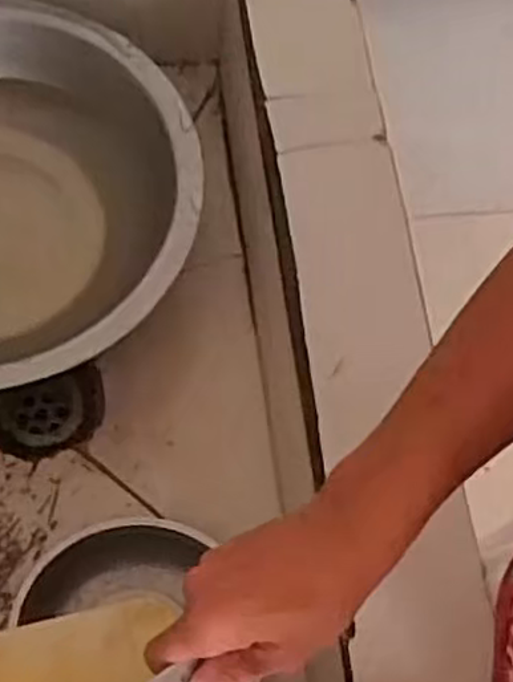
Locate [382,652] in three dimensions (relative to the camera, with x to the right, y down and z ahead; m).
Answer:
(0.079, 0.195, 0.537)

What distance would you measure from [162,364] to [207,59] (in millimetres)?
331

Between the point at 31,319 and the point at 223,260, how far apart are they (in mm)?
182

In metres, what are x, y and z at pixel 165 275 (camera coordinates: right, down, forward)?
(-0.073, -0.049, 0.723)

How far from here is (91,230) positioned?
0.837 m

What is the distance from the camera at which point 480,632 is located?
1.772 ft

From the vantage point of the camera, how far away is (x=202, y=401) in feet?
2.510

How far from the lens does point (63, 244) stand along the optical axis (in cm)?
83.1

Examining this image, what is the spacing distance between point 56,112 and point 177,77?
0.152 metres

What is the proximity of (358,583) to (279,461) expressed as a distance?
0.336 m

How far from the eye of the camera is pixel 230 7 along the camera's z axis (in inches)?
34.87

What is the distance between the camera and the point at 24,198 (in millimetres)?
834

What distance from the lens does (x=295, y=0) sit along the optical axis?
54.89 inches

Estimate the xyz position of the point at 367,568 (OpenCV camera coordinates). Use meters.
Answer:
(0.051, 0.104, 0.397)

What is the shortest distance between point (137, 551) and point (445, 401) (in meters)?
0.343

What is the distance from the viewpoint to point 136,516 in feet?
2.237

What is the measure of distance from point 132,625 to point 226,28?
2.000ft

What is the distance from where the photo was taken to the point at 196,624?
1.298 feet
